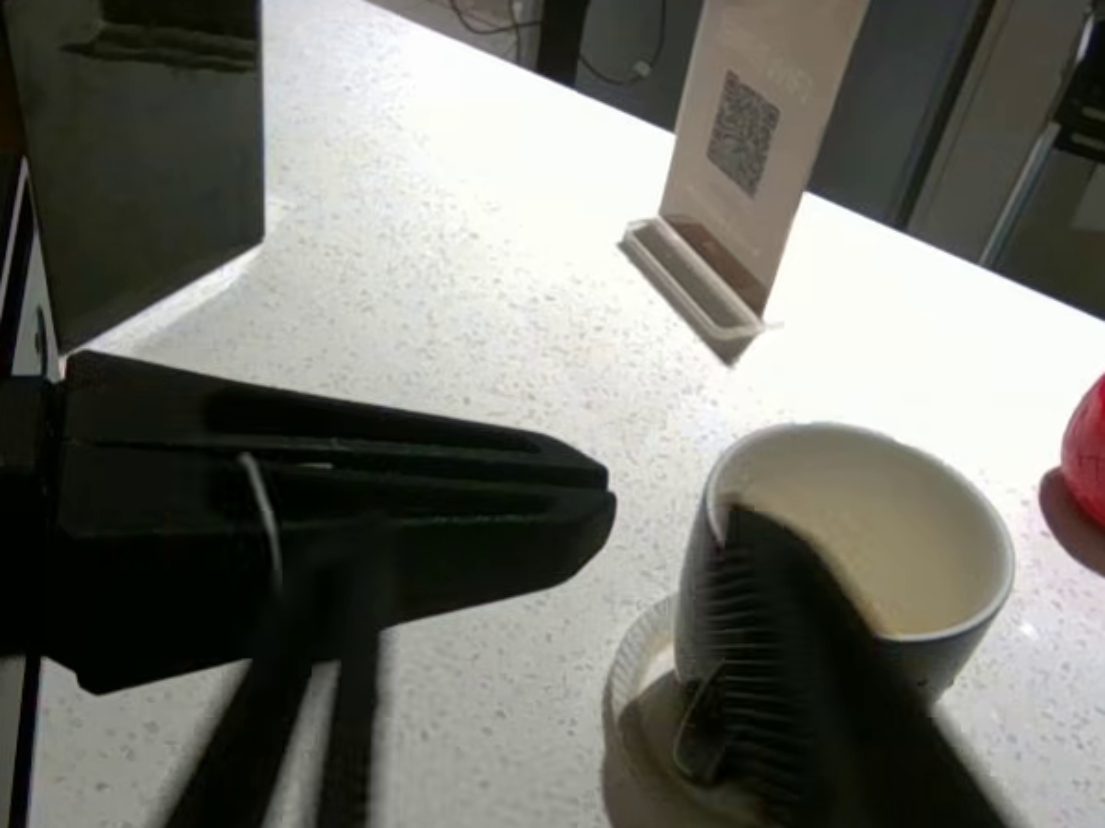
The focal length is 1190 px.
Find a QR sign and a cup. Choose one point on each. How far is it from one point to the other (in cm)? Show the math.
QR sign: at (749, 117), depth ≈ 54.7 cm
Cup: at (897, 522), depth ≈ 36.7 cm
Gap in the image plane ≈ 19.9 cm
Depth gap = 54.7 − 36.7 = 18.0 cm
Straight-line distance = √(gap in the image plane² + depth gap²) = √(19.9² + 18.0²) = 26.8 cm
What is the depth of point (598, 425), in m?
0.524
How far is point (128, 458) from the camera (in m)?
0.150
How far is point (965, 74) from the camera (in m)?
1.538
